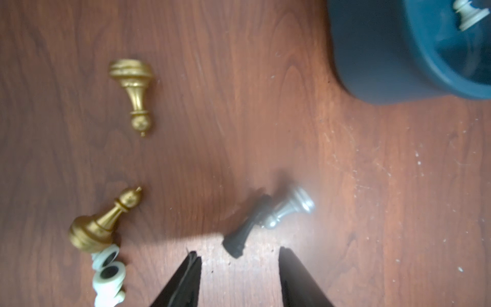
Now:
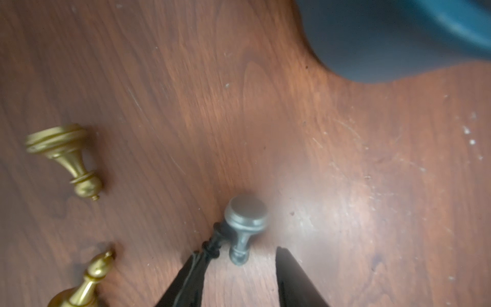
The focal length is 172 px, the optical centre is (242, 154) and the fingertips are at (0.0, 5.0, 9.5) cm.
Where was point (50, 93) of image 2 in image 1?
[126, 36]
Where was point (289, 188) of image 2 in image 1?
[300, 166]
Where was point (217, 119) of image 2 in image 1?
[259, 99]
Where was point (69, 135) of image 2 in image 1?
[144, 71]
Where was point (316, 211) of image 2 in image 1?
[316, 189]
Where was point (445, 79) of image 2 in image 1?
[408, 116]
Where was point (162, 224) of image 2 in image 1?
[193, 174]
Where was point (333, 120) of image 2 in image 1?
[339, 123]
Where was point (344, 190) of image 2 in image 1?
[338, 178]
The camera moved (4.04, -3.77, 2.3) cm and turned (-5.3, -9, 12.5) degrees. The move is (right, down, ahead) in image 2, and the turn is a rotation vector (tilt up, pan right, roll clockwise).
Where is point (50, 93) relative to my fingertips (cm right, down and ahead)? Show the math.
Match in image 1: (126, 36)
Lens distortion: small
With the camera's turn undone = (126, 36) rotated by (5.3, 9, -12.5) degrees = (134, 49)
Shift in x = 134 - 50 = 84 px
Pixels from centre = 134 - 242 = -108 px
Depth = (focal length * move right - pixels from centre * move ahead) / shift = (172 * 4.04 - (-108) * 2.3) / 84 = (694.88 - (-248.4)) / 84 = 943.28 / 84 = 11.2 cm
Right of the camera ~ -12.6 cm
Down from the camera ~ -3.8 cm
From the fingertips = (right, down, depth) - fingertips = (-12.6, -3.8, 11.2) - (0.0, 5.0, 9.5) = (-12.6, -8.8, 1.7) cm
Between the fingers? no
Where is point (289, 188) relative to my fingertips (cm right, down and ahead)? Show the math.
Match in image 1: (300, 166)
Lens distortion: small
With the camera's turn undone = (300, 166) rotated by (5.3, 9, -12.5) degrees = (332, 134)
Shift in y = 134 - 188 = -54 px
Pixels from centre = 134 - 154 = -20 px
Depth = (focal length * move down - pixels from centre * move ahead) / shift = (172 * (-3.77) - (-20) * 2.3) / (-54) = (-648.44 - (-46)) / (-54) = -602.44 / (-54) = 11.2 cm
Right of the camera ~ 3.0 cm
Down from the camera ~ 2.0 cm
From the fingertips = (right, down, depth) - fingertips = (3.0, 2.0, 11.2) - (0.0, 5.0, 9.5) = (3.0, -3.0, 1.7) cm
Between the fingers? no
